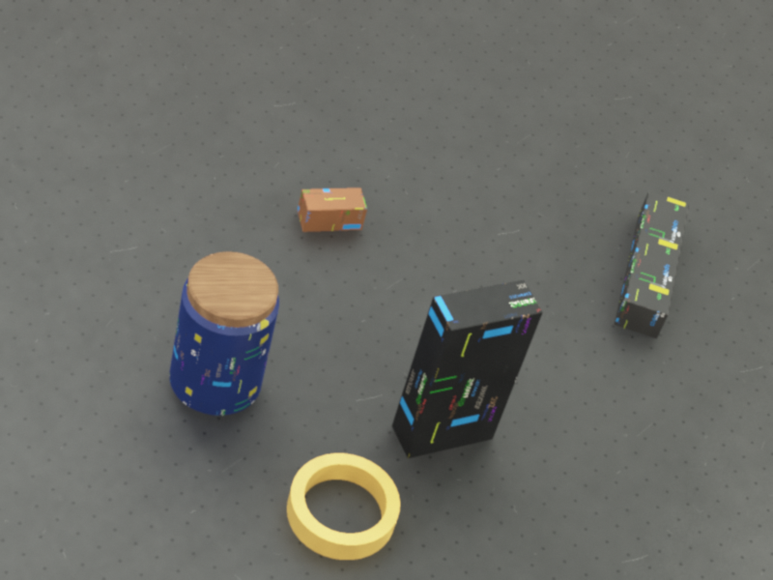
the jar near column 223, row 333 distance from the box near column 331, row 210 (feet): 1.0
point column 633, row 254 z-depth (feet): 6.0
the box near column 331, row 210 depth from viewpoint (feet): 5.8
